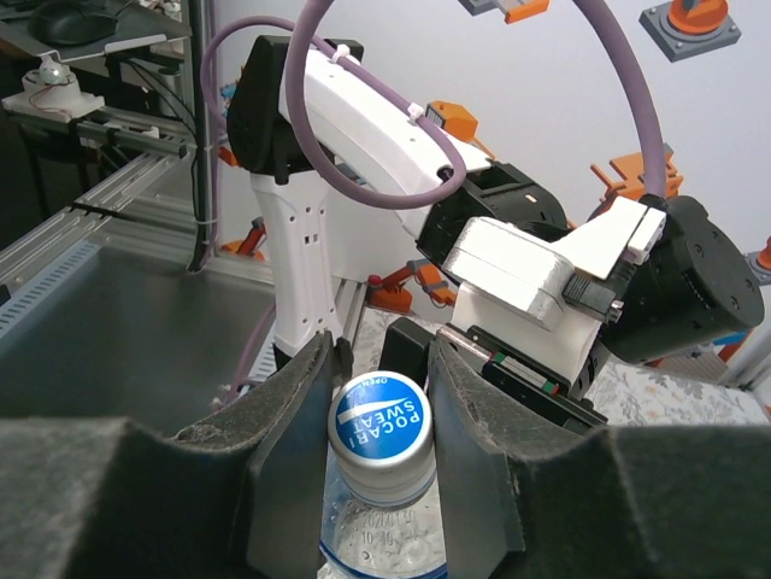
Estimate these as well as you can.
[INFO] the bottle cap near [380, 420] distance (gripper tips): 1.2 in.
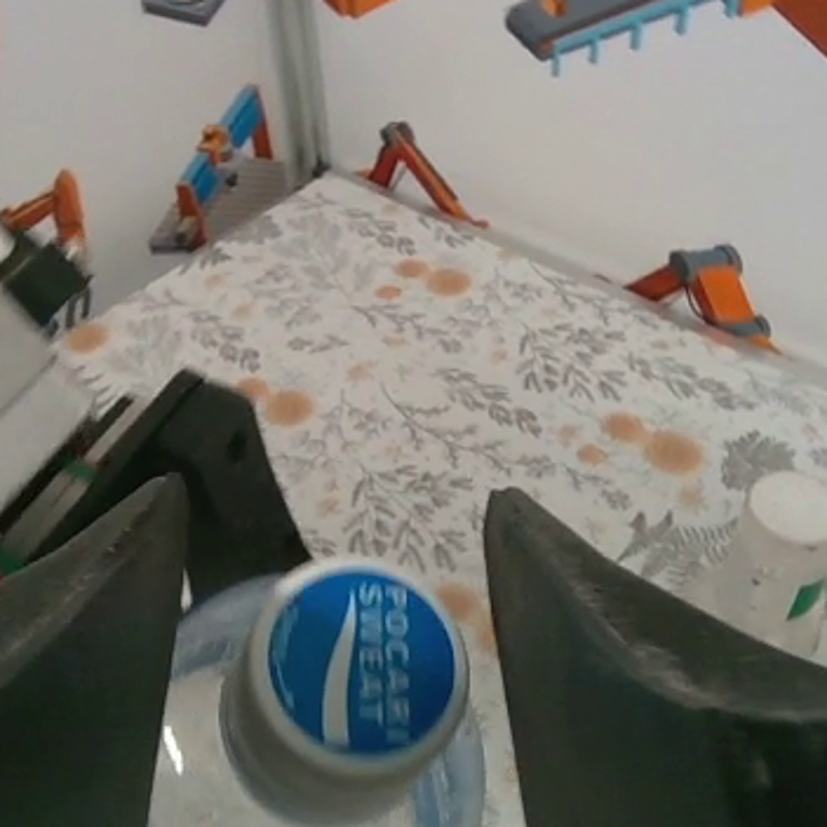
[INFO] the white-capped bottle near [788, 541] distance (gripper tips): 11.4 in.
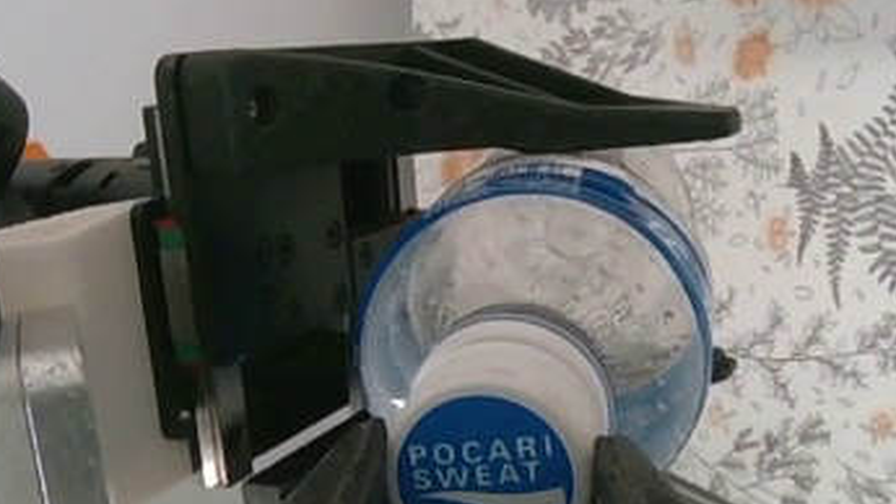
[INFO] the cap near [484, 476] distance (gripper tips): 0.5 in.
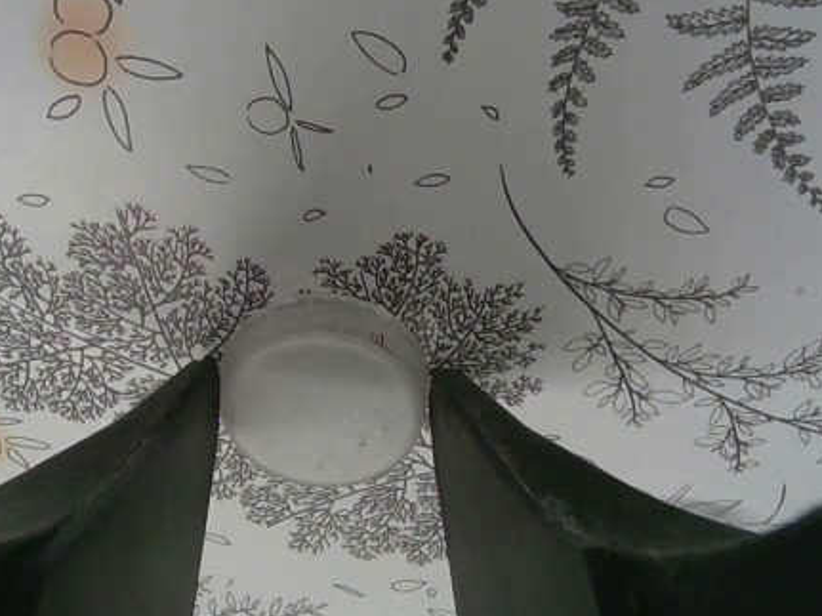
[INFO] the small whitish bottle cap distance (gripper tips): 0.4 in.
